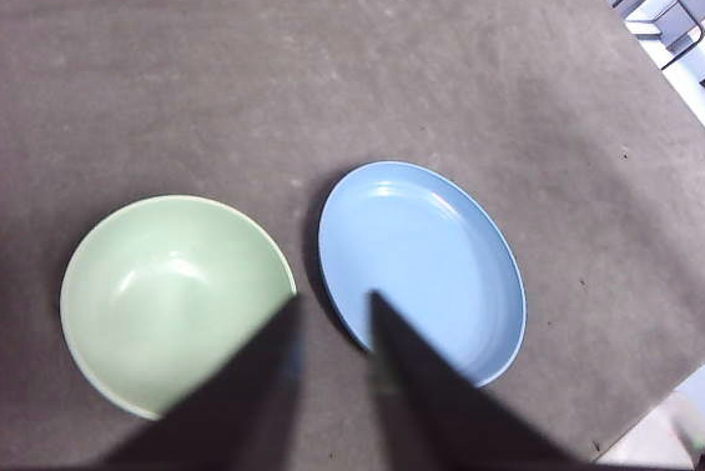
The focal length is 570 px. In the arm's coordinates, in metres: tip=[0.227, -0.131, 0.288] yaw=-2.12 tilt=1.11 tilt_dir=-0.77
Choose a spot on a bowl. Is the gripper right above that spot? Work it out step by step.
Bowl: at (175, 297)
Spot straight below the gripper: below the picture
Offset right in the picture ≈ -0.006 m
Offset up in the picture ≈ 0.127 m
Picture right, in the arm's axes = (cos(yaw), sin(yaw)) = (cos(-2.12), sin(-2.12)) = (-0.522, -0.853)
Picture up, in the arm's axes = (-sin(yaw), cos(yaw)) = (0.853, -0.522)
Move = offset right × picture right + offset up × picture up = -0.006 × (-0.522, -0.853) + 0.127 × (0.853, -0.522) = (0.111, -0.061) m
New position = tip + move = (0.227, -0.131) + (0.111, -0.061) = (0.338, -0.192) m
Distance to move = √(0.111² + (-0.061)²) = 0.127 m
Lined up (within 0.02 m)? 0.127 ≥ 0.02, so no
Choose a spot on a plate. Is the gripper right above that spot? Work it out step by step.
Plate: at (421, 269)
Spot straight below the gripper: below the picture
Offset right in the picture ≈ 0.194 m
Offset up in the picture ≈ 0.198 m
Picture right, in the arm's axes = (cos(yaw), sin(yaw)) = (cos(-2.12), sin(-2.12)) = (-0.522, -0.853)
Picture up, in the arm's axes = (-sin(yaw), cos(yaw)) = (0.853, -0.522)
Move = offset right × picture right + offset up × picture up = 0.194 × (-0.522, -0.853) + 0.198 × (0.853, -0.522) = (0.068, -0.269) m
New position = tip + move = (0.227, -0.131) + (0.068, -0.269) = (0.295, -0.400) m
Distance to move = √(0.068² + (-0.269)²) = 0.277 m
Lined up (within 0.02 m)? 0.277 ≥ 0.02, so no
